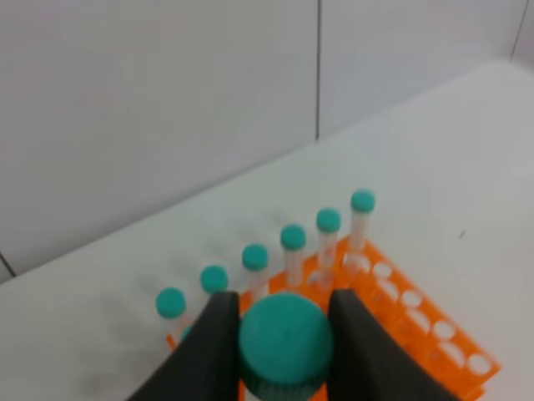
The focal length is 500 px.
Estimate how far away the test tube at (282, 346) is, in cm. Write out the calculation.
Real span ~ 2.0 cm
Endpoints: (239, 346), (332, 346)
Apparent span = 332 - 239 = 93 px
Distance from the camera = focal length * real span / apparent span = 500 * 2.0 / 93 = 10.8 cm
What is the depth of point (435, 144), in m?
0.719
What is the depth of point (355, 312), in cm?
10.6
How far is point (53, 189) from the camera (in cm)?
52.9
